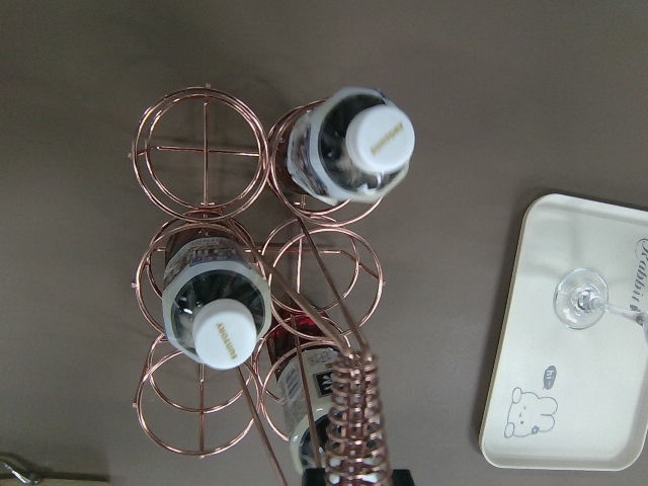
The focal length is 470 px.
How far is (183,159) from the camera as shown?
427mm

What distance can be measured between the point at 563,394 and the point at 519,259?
17.6 centimetres

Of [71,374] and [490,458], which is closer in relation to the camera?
[71,374]

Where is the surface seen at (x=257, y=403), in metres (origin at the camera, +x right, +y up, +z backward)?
(-0.067, -0.157, -0.470)

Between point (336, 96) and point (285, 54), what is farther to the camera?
point (285, 54)

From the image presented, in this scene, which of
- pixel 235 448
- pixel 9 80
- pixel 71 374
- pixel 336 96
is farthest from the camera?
pixel 235 448

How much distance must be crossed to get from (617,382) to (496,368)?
16.5 cm

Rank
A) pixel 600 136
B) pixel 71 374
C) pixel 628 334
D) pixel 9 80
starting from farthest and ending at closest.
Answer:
1. pixel 628 334
2. pixel 600 136
3. pixel 71 374
4. pixel 9 80

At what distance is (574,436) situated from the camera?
556mm

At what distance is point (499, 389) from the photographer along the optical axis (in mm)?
525

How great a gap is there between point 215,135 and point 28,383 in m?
0.280

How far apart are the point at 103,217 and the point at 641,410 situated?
644 millimetres

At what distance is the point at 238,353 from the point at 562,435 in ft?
1.543

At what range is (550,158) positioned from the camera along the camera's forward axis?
19.94 inches

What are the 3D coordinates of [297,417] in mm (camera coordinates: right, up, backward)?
(-19, -121, -332)

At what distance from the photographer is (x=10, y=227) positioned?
404 millimetres

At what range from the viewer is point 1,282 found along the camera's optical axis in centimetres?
40.8

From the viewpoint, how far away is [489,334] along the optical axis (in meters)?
0.517

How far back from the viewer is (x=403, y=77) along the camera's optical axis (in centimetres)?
46.2

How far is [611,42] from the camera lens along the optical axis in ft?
1.658

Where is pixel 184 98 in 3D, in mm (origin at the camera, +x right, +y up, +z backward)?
(-125, 131, -421)

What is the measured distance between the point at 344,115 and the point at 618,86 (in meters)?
0.414

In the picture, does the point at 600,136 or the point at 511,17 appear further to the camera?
the point at 600,136
